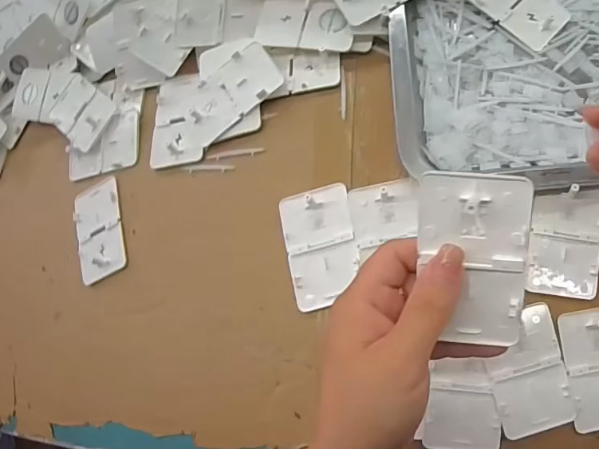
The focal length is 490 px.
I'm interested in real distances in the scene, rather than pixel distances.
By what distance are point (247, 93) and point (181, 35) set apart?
9.4cm

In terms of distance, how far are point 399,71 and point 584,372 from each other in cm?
25.7

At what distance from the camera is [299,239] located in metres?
0.36

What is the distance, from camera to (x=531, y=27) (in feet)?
1.13

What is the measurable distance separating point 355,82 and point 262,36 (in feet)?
0.31

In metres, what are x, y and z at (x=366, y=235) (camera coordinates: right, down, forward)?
(0.048, 0.008, 0.345)

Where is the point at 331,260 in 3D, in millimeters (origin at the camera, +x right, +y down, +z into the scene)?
(23, 25, 349)

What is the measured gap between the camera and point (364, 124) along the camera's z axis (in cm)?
37.7

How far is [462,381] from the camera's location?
29.8 centimetres

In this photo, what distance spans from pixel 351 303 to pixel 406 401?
0.05 metres

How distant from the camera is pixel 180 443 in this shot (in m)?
0.36

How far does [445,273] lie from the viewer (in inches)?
8.39

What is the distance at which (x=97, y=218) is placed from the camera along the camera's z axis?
42.6 cm

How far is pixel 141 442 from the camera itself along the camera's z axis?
36.6 cm

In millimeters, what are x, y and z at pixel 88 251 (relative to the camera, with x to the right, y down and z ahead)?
(-200, 19, 423)

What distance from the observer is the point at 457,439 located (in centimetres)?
28.8
